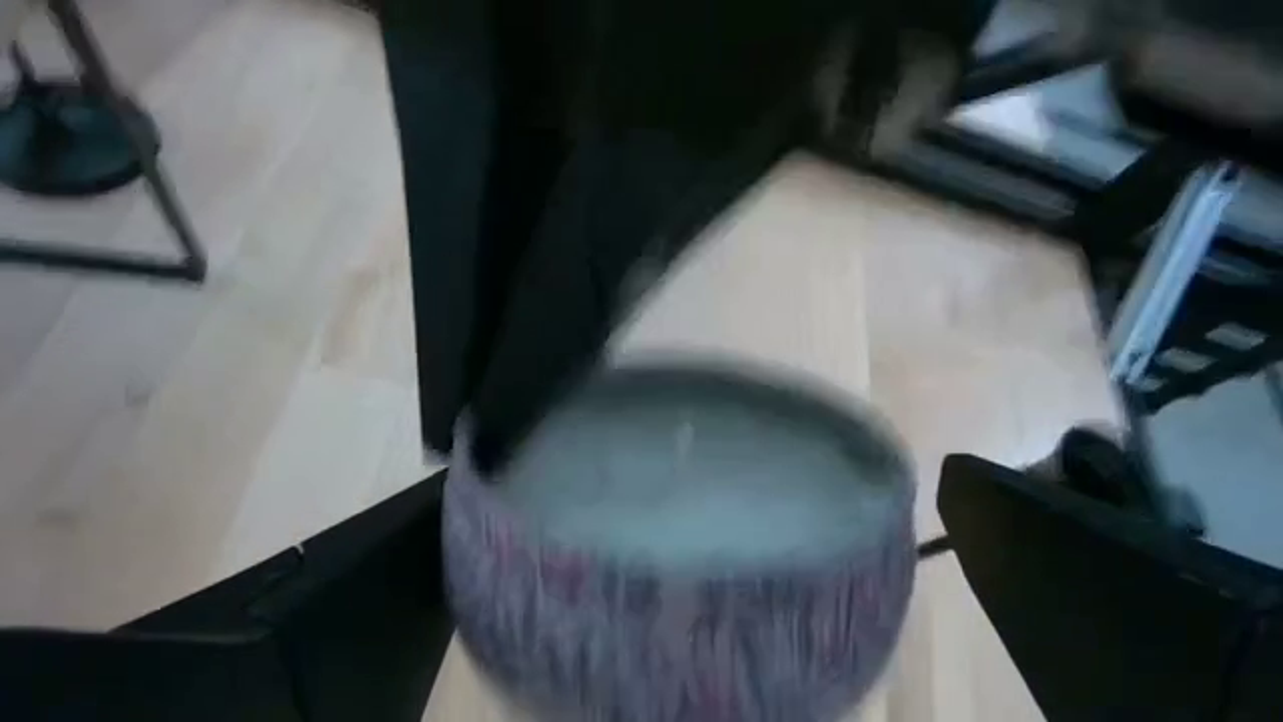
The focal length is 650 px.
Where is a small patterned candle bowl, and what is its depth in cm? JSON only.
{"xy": [678, 582], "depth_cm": 6.8}
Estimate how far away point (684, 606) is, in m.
0.068
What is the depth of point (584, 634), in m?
0.070
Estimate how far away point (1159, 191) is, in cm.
43.6
